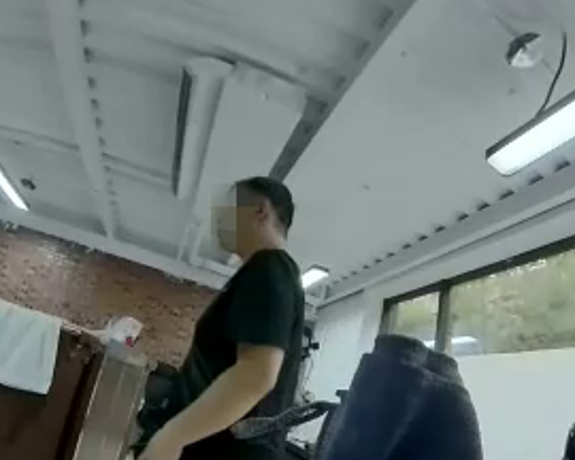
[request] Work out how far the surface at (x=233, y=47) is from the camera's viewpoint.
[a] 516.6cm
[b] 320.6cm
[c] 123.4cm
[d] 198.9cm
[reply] d
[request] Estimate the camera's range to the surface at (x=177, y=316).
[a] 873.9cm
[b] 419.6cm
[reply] b
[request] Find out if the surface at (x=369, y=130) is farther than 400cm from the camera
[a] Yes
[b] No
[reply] b
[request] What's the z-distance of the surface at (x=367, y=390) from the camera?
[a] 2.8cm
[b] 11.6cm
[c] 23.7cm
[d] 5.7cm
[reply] b
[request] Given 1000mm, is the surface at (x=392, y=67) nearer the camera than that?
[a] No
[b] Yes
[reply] a
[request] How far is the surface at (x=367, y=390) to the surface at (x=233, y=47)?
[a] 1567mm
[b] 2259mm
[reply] b
